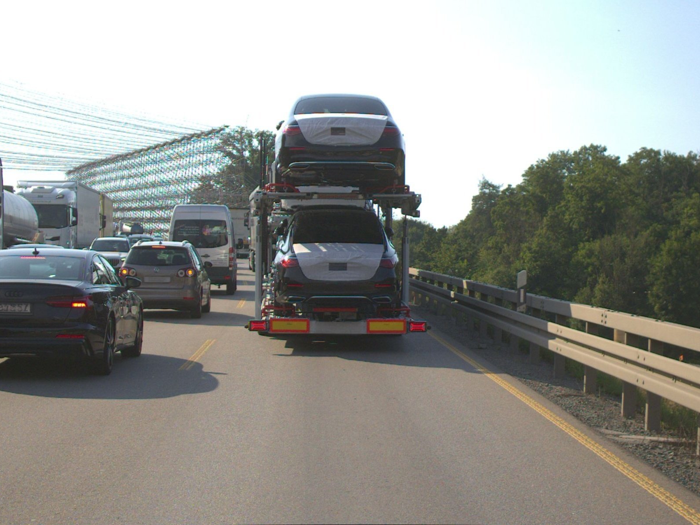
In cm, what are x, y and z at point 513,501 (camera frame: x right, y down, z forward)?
(99, 144, 908)

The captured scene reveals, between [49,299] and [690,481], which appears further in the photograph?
[49,299]

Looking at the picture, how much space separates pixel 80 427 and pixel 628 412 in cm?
552

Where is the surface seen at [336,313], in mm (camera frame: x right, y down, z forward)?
(-201, 761, 22419)

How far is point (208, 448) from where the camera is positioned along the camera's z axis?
36.7 ft

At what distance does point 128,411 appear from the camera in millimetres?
13661

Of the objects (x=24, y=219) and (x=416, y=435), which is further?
(x=24, y=219)

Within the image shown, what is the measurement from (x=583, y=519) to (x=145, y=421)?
536cm

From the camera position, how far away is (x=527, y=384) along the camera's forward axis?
16694 mm

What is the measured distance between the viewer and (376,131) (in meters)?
20.7

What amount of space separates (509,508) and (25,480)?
3129 millimetres

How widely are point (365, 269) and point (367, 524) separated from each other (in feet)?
41.3

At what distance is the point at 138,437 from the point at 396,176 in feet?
35.2

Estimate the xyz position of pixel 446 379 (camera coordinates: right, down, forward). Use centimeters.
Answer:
(111, 134, 1730)

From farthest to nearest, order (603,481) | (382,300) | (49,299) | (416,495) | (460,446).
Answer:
(382,300) > (49,299) > (460,446) > (603,481) > (416,495)

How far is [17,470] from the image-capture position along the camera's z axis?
10.1 meters

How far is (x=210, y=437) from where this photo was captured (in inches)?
463

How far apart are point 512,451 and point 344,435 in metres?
1.45

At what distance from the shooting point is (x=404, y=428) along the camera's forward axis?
12.6m

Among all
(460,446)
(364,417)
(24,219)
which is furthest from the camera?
(24,219)

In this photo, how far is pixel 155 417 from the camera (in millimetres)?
13200

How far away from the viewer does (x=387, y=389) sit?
16002mm

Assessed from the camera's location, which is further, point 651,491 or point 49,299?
point 49,299
